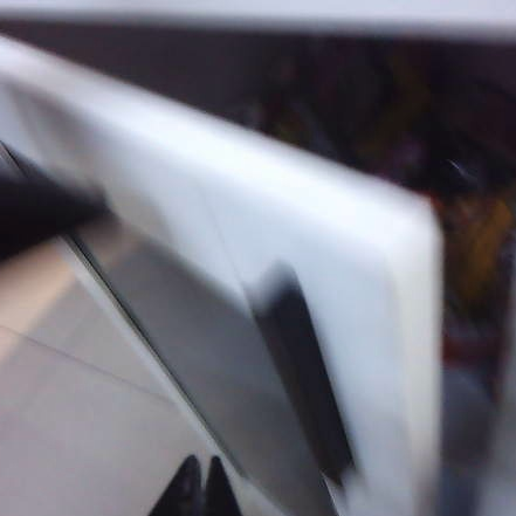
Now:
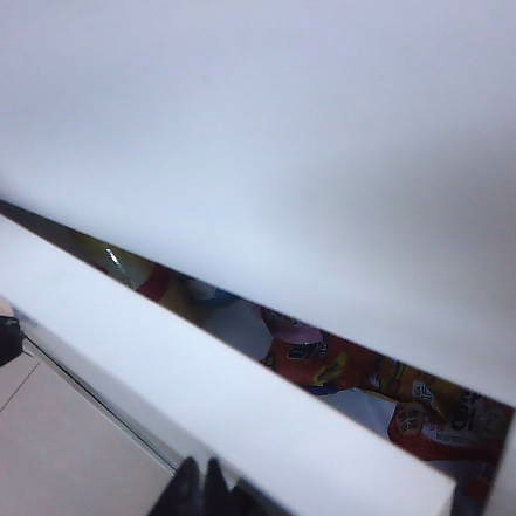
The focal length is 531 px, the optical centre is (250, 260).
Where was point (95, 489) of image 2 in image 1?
[134, 449]
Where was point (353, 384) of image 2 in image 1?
hidden
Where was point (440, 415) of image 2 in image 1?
[483, 301]
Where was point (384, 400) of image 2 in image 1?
hidden
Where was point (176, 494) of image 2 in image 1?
on the gripper
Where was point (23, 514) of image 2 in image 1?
[65, 473]
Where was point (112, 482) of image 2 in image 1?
[151, 442]
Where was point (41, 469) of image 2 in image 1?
[81, 432]
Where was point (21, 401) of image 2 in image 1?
[60, 372]
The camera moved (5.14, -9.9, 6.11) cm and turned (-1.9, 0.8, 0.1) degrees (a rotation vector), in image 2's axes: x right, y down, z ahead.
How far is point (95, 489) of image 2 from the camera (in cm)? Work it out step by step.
Same point in image 1: (134, 449)
Lens distortion: small
With the camera's turn undone = (134, 449) rotated by (1.9, -0.8, -0.1) degrees = (128, 430)
Parallax in y = 430 - 489 = -59 px
Pixels from centre = 430 - 260 = 170 px
Depth = (focal length * move down - pixels from centre * move ahead) / parallax = (531 * (-9.9) - 170 * 6.11) / (-59) = (-5256.9 - 1038.7) / (-59) = -6295.6 / (-59) = 106.7 cm
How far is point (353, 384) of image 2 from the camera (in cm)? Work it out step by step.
Same point in image 1: hidden, so can't triangulate
Depth: about 44.4 cm
